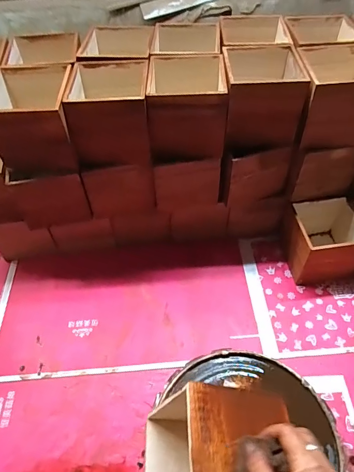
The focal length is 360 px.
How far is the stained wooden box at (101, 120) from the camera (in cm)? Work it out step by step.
Endpoints: (103, 61), (103, 166)
Physical size ≈ 18.2 cm
Apparent size = 166 − 61 = 105 px
Distance = focal length × physical size / apparent size = 360 × 18.2 / 105 = 62.4 cm
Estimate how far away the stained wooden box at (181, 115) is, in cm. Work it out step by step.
Endpoints: (186, 56), (186, 161)
Physical size ≈ 18.7 cm
Apparent size = 161 − 56 = 105 px
Distance = focal length × physical size / apparent size = 360 × 18.7 / 105 = 64.1 cm
